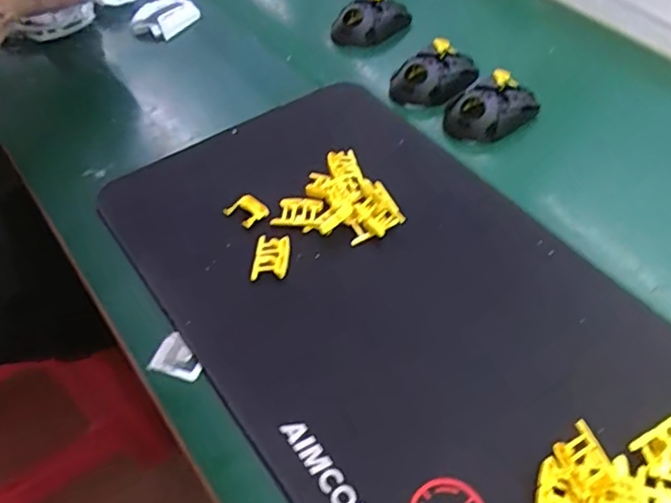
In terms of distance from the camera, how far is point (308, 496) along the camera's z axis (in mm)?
360

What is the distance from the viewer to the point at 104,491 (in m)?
0.97

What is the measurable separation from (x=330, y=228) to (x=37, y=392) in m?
0.92

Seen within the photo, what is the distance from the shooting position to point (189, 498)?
39.65 inches

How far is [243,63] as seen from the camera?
2.770ft

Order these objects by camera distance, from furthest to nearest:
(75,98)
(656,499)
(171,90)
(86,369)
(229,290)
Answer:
(86,369)
(171,90)
(75,98)
(229,290)
(656,499)

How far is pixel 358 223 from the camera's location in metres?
0.49

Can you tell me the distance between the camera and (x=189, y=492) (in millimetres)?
1006

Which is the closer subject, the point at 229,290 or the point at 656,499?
the point at 656,499

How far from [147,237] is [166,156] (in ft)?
0.36

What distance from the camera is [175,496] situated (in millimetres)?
1002

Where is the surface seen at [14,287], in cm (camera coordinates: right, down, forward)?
(-31.4, 3.5, 57.9)

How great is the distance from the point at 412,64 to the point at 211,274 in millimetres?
348

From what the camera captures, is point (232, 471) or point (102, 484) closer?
point (232, 471)

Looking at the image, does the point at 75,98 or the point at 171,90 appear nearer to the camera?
the point at 75,98

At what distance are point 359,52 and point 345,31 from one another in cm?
5.3

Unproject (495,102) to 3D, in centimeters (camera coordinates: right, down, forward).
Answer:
(16.7, -15.6, 58.5)

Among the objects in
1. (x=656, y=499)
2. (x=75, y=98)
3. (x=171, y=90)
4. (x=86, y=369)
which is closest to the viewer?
(x=656, y=499)

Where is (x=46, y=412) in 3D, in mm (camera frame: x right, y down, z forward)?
(-556, 310, 1147)

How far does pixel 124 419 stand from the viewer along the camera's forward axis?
3.116ft

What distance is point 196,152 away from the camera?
56.6 centimetres

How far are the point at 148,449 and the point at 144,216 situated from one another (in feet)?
1.97

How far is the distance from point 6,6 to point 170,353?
0.36m
